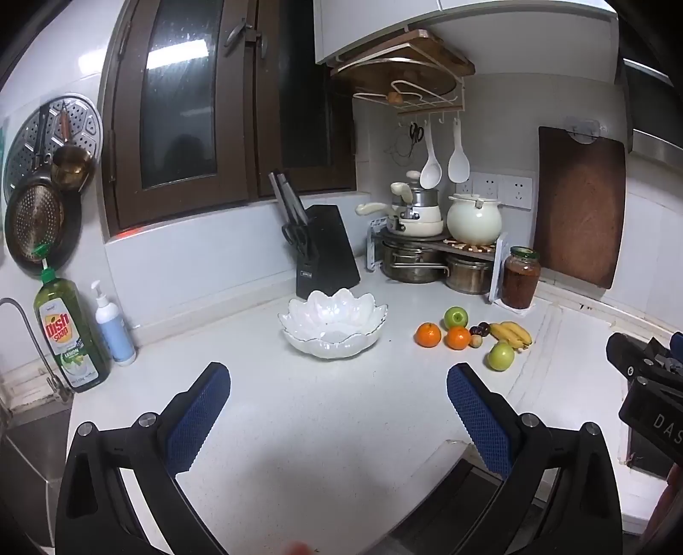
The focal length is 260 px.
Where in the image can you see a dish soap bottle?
(71,333)

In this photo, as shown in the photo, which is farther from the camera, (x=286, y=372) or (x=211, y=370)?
(x=286, y=372)

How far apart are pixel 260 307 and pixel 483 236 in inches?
23.40

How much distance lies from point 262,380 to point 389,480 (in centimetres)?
25.1

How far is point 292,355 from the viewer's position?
0.454 meters

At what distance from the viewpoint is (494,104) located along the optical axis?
515mm

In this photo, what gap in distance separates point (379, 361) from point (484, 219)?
442 mm

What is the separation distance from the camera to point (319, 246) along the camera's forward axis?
1.971ft

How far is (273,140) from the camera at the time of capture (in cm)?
61.7

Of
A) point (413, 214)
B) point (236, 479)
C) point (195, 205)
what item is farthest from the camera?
point (413, 214)

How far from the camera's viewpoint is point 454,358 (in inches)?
16.37

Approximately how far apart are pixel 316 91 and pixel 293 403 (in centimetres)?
83.3

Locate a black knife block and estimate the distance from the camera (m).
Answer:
[327,252], 0.620 m

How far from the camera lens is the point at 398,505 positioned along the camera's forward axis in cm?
19.6

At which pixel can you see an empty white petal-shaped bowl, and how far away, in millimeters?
(334, 329), 526 millimeters

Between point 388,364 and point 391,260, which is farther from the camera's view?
point 391,260

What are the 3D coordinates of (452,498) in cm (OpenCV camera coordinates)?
(12.6, 23.1, 20.0)

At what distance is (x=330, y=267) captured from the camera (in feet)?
2.109

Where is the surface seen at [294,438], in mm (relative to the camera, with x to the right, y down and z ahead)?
(-56, 187, 289)

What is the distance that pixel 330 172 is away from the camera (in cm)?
76.8
